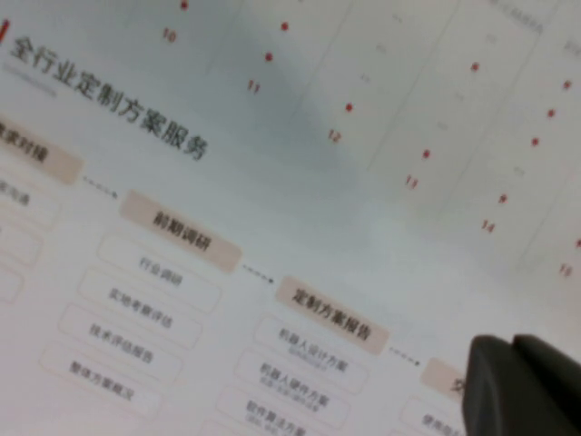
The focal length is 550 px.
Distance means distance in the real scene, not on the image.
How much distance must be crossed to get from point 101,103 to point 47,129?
17mm

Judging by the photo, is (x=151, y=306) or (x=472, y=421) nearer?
(x=472, y=421)

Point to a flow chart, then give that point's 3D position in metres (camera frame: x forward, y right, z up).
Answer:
[182,228], at (0.164, -0.031, 0.000)

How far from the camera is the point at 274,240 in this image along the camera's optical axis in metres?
0.165

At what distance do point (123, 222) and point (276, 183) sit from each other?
0.047 metres

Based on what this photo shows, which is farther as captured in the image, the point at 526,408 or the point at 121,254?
the point at 121,254

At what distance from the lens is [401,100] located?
166mm

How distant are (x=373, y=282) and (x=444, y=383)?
0.122 feet

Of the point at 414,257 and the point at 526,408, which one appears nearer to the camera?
the point at 526,408

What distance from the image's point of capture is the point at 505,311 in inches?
6.45

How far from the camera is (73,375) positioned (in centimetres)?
16.2

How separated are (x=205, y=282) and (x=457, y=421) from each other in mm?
86

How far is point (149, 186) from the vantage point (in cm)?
16.3

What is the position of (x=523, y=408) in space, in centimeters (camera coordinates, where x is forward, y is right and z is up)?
(8.7, 3.7, -2.8)

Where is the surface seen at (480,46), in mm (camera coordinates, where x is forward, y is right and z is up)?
(167, 58, 55)

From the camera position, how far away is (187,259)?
0.164 metres

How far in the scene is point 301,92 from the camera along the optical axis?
165mm

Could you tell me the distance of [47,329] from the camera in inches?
6.38
